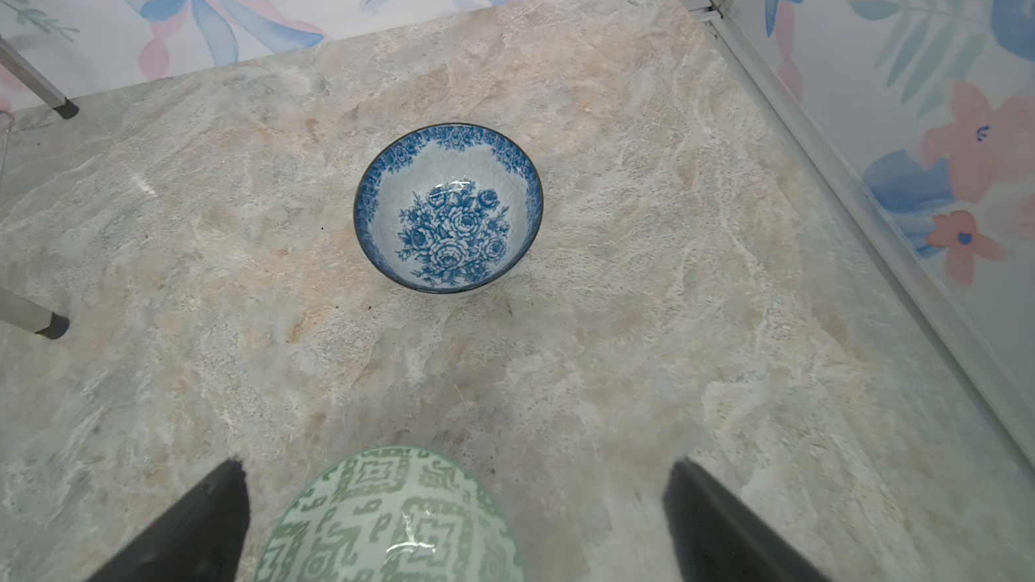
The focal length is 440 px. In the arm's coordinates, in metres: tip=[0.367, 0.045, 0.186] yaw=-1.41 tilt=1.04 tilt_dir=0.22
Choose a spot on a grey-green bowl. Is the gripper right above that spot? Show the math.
Grey-green bowl: pixel (393, 543)
Spot straight below the gripper: (485, 518)
Error right in the picture ≈ -0.048 m
Error up in the picture ≈ -0.009 m
Picture right, in the arm's axes = (cos(yaw), sin(yaw)) = (cos(-1.41), sin(-1.41)) = (0.160, -0.987)
Picture up, in the arm's axes = (-sin(yaw), cos(yaw)) = (0.987, 0.160)
Move = error right × picture right + error up × picture up = -0.048 × (0.160, -0.987) + (-0.009) × (0.987, 0.160) = (-0.017, 0.046) m
Target = tip + move = (0.367, 0.045) + (-0.017, 0.046) = (0.350, 0.091) m
Distance to move = √((-0.017)² + 0.046²) = 0.049 m
Lined up (within 0.02 m)? 0.049 ≥ 0.02, so no
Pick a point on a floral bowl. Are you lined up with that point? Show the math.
Floral bowl: pixel (447, 207)
Spot straight below the gripper: (485, 518)
Error right in the picture ≈ -0.019 m
Error up in the picture ≈ 0.182 m
Picture right, in the arm's axes = (cos(yaw), sin(yaw)) = (cos(-1.41), sin(-1.41)) = (0.160, -0.987)
Picture up, in the arm's axes = (-sin(yaw), cos(yaw)) = (0.987, 0.160)
Move = error right × picture right + error up × picture up = -0.019 × (0.160, -0.987) + 0.182 × (0.987, 0.160) = (0.177, 0.048) m
Target = tip + move = (0.367, 0.045) + (0.177, 0.048) = (0.544, 0.093) m
Distance to move = √(0.177² + 0.048²) = 0.183 m
Lined up (within 0.02 m)? 0.183 ≥ 0.02, so no
